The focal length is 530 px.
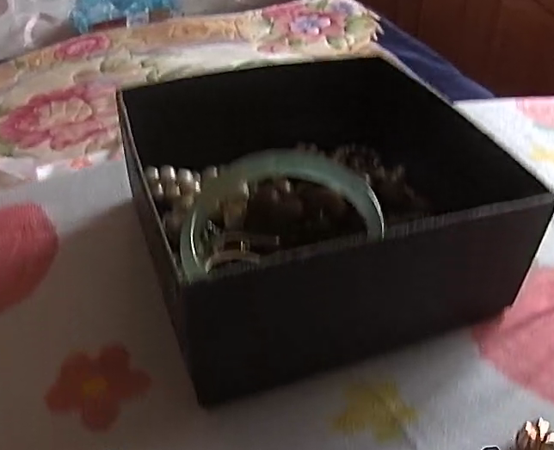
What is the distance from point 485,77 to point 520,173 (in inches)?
64.72

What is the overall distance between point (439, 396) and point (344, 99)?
5.85 inches

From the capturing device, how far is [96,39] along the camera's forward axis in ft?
3.998

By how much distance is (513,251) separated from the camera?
168 millimetres

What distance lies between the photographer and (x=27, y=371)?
0.169 meters

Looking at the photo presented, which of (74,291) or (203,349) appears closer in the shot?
(203,349)

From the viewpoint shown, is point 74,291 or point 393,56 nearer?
point 74,291

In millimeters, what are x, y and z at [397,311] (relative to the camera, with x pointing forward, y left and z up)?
(163, -38, -27)

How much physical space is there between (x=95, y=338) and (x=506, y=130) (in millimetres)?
275

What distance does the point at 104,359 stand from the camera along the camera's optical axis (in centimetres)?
17.5

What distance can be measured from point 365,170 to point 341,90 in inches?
1.63

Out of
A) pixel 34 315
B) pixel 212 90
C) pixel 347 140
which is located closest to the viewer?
pixel 34 315

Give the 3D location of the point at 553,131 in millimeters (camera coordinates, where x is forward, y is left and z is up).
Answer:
(328, -188, 72)

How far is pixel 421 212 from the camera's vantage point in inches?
8.47

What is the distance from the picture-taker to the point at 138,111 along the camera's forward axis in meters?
0.218

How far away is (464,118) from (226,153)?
4.22 inches

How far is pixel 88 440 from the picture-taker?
14.9cm

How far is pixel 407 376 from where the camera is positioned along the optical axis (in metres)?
0.171

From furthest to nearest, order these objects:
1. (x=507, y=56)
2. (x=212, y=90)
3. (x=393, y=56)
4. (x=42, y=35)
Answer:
(x=42, y=35), (x=507, y=56), (x=393, y=56), (x=212, y=90)

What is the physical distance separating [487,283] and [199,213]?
0.344 ft

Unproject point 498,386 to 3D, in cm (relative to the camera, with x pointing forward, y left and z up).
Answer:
(16.7, -7.7, -5.4)

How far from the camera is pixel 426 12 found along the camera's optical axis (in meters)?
1.808
